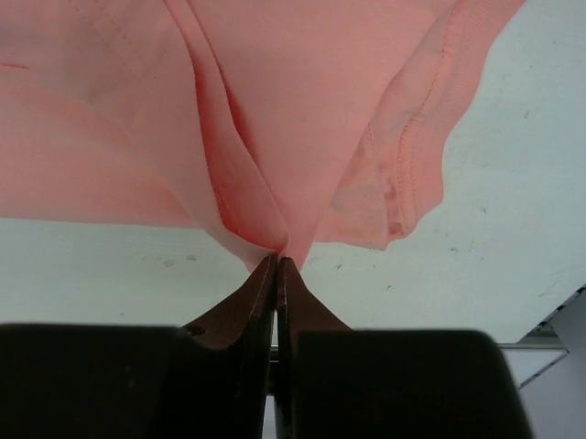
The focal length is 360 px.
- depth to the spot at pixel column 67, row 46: 13.1cm
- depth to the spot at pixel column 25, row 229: 19.8cm
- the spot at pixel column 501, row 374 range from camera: 3.3cm
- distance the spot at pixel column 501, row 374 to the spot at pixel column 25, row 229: 23.7cm
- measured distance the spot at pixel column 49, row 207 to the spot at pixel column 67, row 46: 9.0cm
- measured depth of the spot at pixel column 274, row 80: 14.8cm
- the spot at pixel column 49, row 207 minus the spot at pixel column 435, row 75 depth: 2.9cm
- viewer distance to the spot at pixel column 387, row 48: 14.4cm
